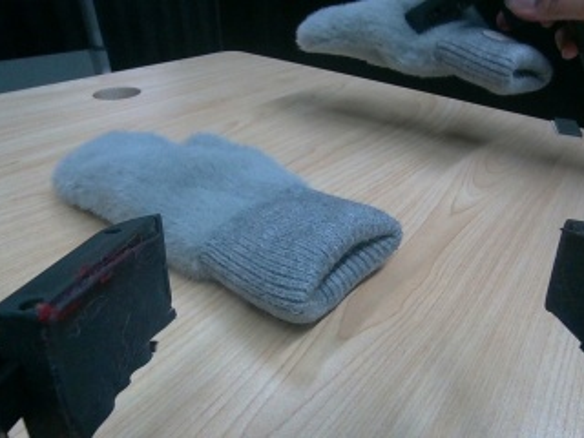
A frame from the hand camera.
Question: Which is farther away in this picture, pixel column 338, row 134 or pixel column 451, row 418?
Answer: pixel column 338, row 134

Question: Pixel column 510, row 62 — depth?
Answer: roughly 268 millimetres

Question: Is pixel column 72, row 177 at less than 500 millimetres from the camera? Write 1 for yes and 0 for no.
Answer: 1

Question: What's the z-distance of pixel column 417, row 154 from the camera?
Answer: roughly 324 millimetres

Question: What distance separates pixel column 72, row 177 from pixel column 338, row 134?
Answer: roughly 215 millimetres

